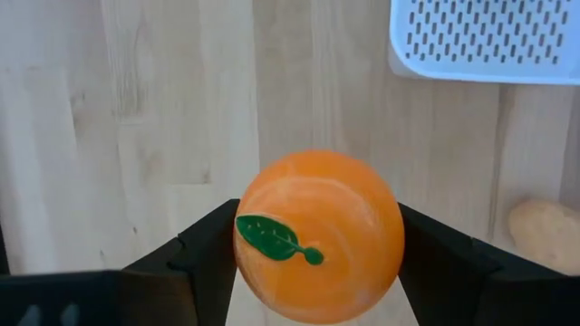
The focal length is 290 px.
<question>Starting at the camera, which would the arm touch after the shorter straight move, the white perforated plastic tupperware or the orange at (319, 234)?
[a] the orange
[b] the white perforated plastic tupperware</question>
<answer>[a] the orange</answer>
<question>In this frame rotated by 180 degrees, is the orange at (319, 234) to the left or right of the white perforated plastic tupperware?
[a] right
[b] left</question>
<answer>[a] right</answer>
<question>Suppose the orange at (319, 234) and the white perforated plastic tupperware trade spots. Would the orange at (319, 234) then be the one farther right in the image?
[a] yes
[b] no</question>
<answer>[a] yes</answer>
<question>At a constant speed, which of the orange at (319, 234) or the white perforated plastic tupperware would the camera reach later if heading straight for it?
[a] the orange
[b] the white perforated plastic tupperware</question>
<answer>[b] the white perforated plastic tupperware</answer>
